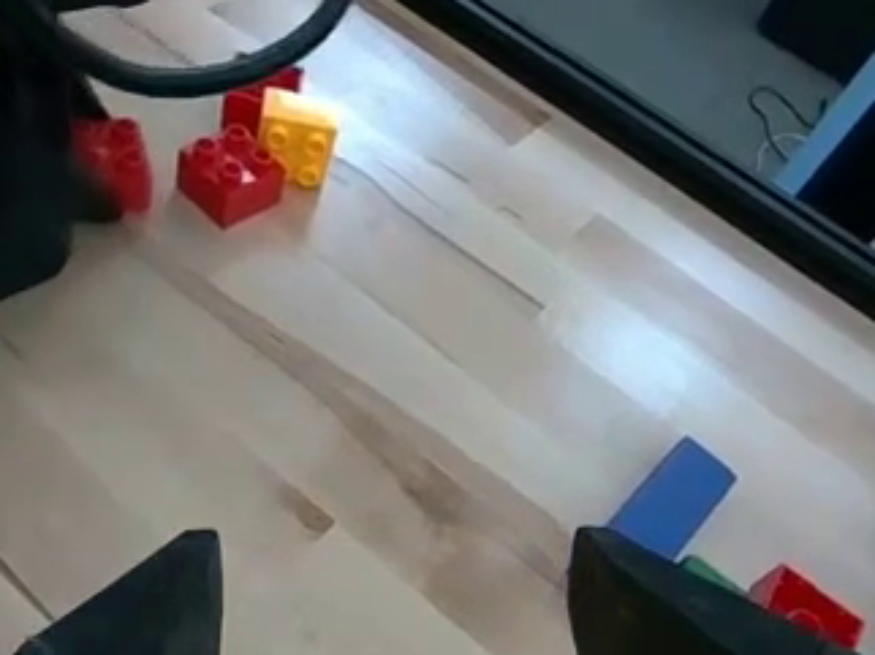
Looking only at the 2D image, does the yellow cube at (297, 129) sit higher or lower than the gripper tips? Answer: Higher.
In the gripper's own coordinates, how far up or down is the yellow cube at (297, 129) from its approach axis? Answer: Up by 41 millimetres.
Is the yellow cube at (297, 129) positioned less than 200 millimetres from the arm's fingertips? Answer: Nope.
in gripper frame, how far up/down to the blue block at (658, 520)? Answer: Down by 84 millimetres.
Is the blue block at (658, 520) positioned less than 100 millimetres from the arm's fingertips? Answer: Nope.
